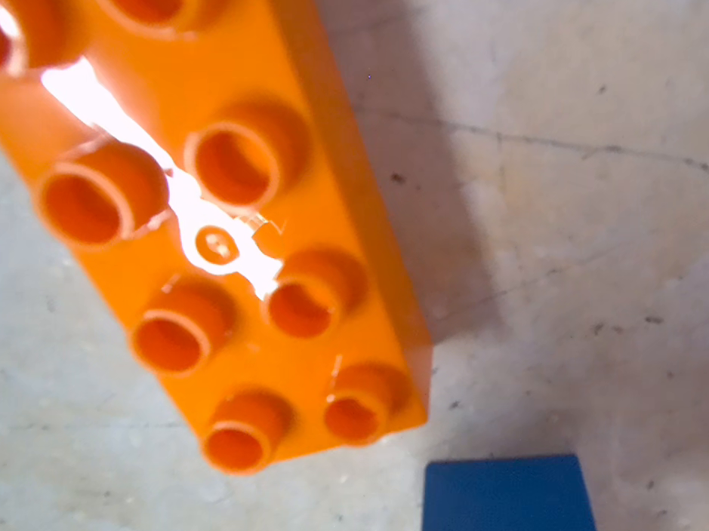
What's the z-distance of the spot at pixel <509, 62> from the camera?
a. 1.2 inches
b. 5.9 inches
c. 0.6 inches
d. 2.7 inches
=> d
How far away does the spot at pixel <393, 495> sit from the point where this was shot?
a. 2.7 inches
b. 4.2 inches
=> b
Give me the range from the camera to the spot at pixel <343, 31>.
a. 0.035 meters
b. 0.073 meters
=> b
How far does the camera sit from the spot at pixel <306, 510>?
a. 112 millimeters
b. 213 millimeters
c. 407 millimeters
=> a
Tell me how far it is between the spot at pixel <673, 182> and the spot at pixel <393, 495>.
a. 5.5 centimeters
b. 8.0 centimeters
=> b
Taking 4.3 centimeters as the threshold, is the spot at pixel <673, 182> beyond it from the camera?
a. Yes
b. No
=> a
